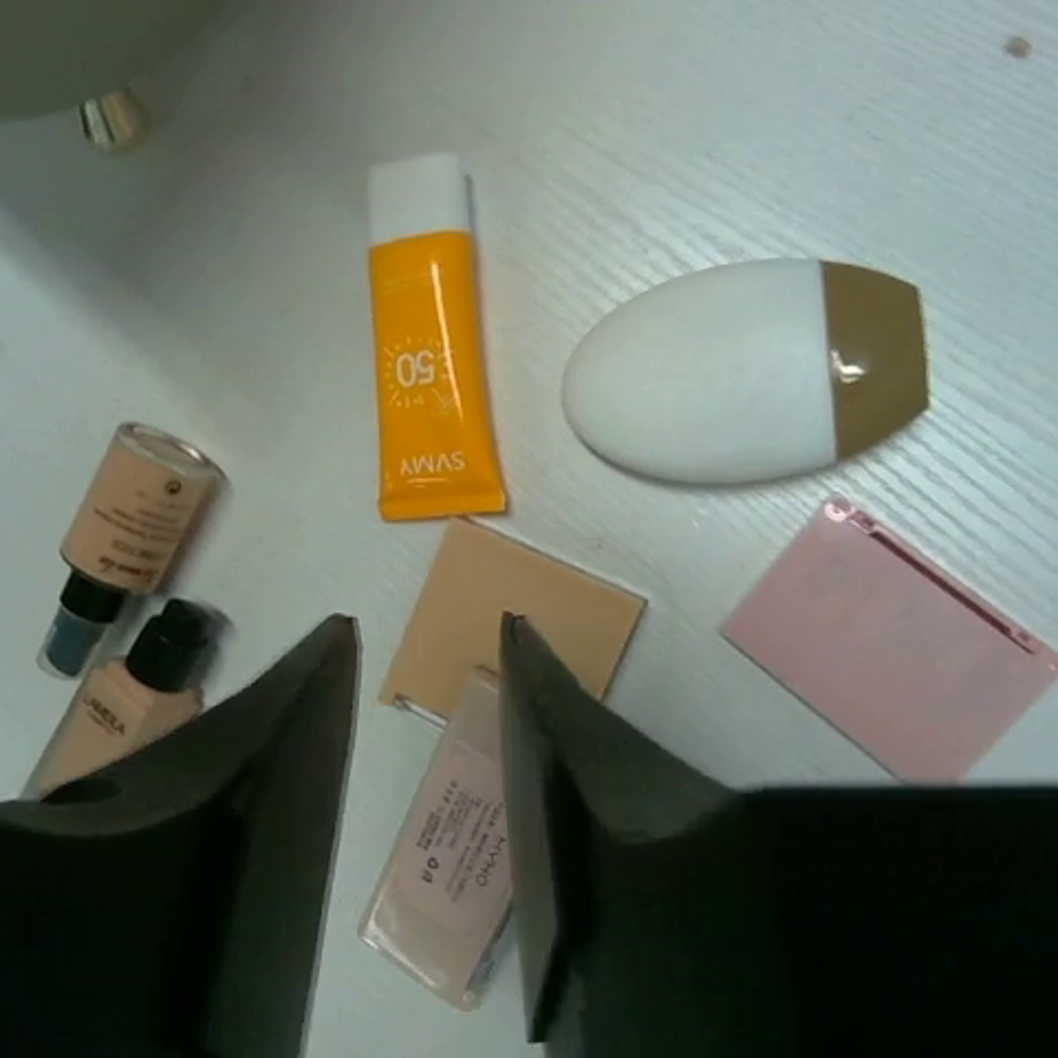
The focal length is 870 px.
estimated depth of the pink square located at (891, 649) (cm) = 23.6
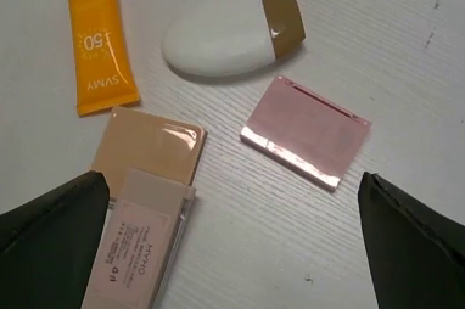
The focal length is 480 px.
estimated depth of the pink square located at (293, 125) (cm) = 32.0
